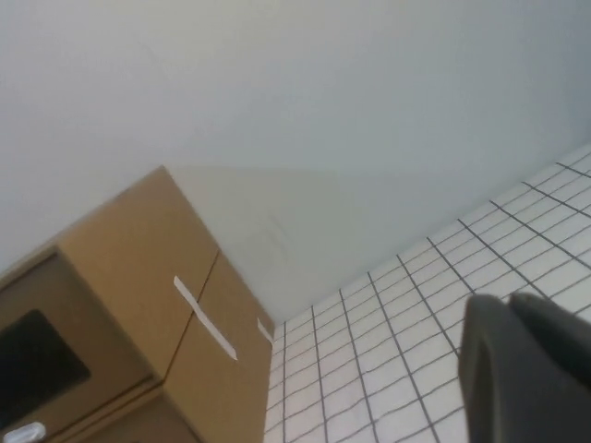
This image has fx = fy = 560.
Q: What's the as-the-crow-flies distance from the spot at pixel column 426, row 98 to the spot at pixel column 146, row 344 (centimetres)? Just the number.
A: 43.7
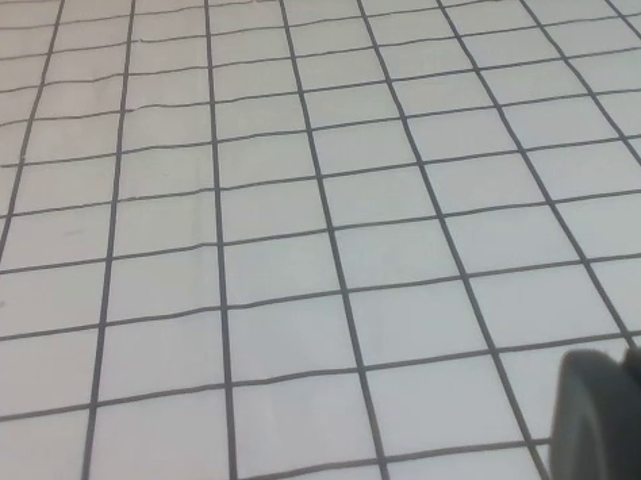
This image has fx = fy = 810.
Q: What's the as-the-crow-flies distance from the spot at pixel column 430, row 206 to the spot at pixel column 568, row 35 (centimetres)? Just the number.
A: 16.9
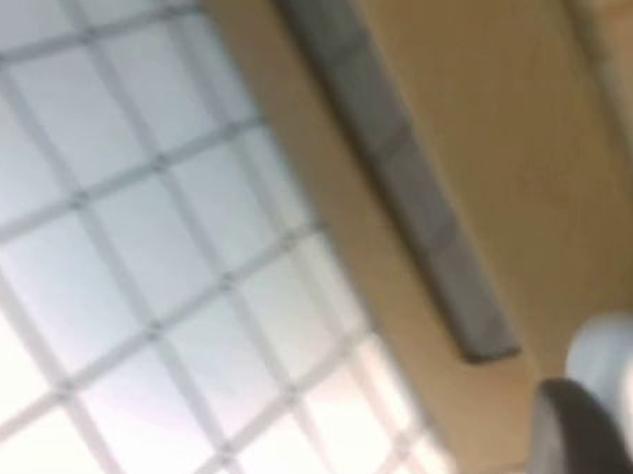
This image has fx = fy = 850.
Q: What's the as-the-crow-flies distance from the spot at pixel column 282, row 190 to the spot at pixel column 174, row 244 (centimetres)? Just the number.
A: 6.6
